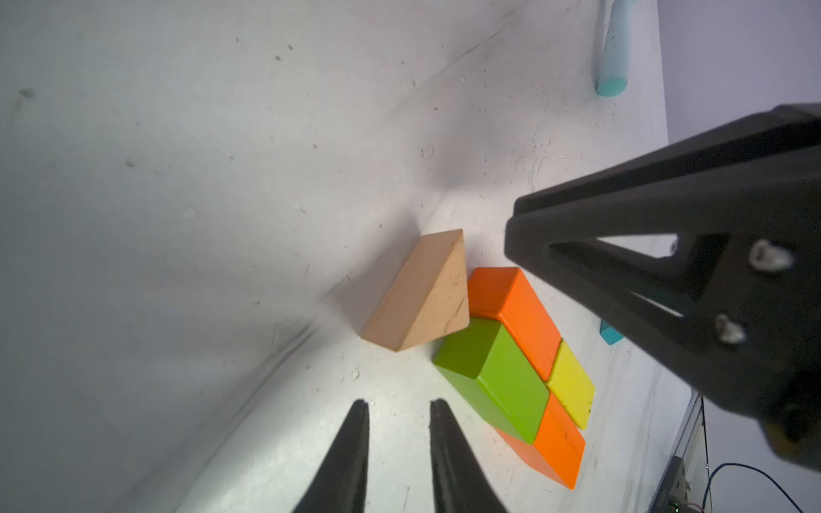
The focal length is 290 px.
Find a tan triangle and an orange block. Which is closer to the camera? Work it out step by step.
Tan triangle: pixel (418, 292), depth ≈ 11.8 cm
Orange block: pixel (515, 311), depth ≈ 14.7 cm
Comparison: 11.8 < 14.7
Answer: tan triangle
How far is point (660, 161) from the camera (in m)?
0.094
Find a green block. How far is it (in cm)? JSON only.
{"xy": [494, 372], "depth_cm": 13.4}
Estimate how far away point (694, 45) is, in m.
0.503
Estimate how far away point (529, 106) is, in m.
0.221
